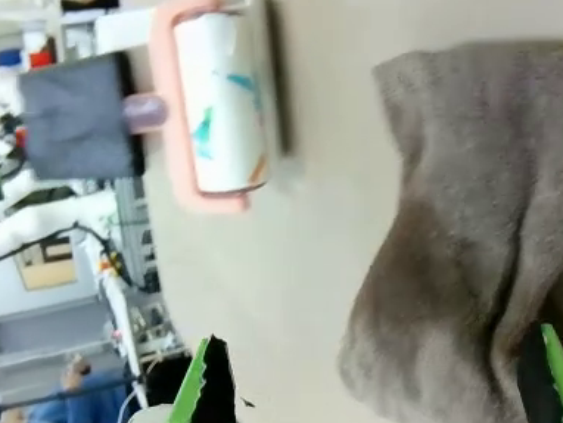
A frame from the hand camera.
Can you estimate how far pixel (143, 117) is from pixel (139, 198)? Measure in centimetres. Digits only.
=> 179.3
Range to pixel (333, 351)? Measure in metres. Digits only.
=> 0.335
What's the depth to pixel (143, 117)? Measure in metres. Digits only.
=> 0.312
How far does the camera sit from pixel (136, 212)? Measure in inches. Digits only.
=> 80.6
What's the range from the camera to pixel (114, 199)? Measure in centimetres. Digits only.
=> 201.1
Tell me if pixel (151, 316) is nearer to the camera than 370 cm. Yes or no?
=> yes
